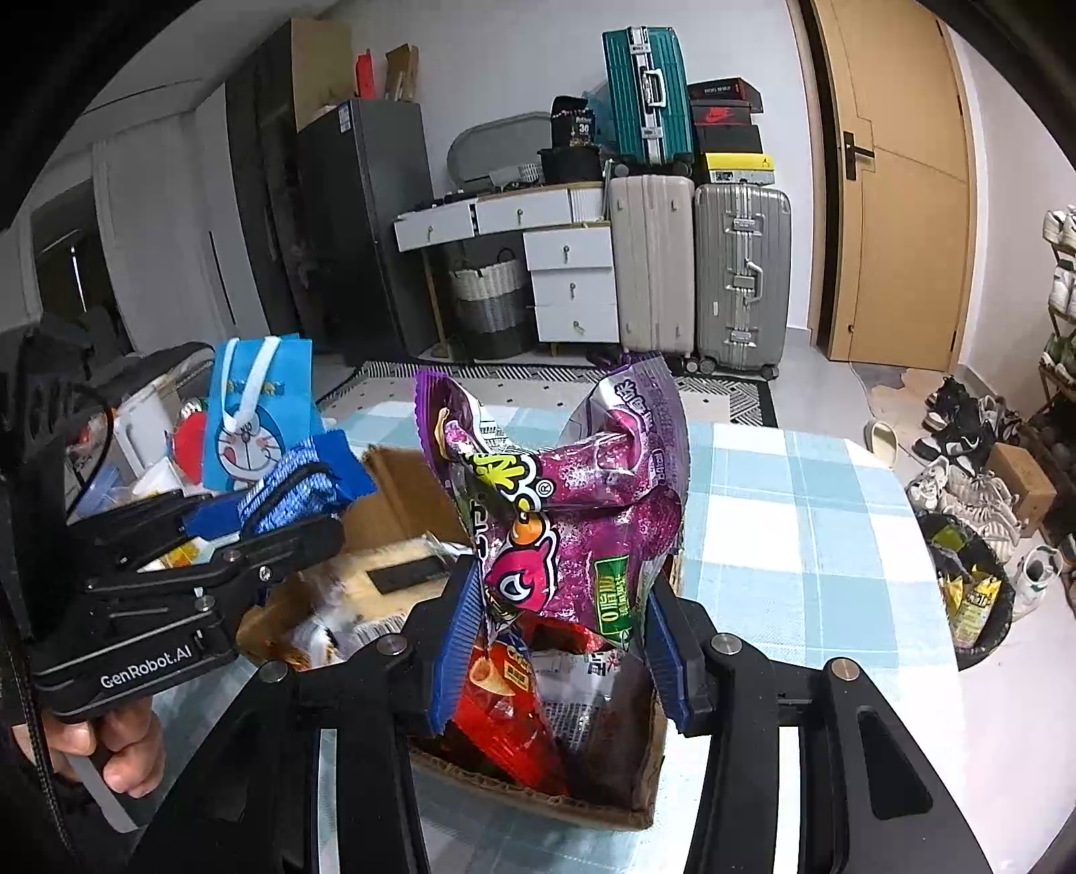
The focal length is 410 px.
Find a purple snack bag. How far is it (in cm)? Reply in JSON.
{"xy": [573, 529], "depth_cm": 11.5}
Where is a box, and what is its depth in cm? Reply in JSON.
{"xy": [409, 505], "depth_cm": 31.6}
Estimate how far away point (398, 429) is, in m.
0.564
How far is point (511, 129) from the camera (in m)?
1.733
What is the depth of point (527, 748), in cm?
12.6
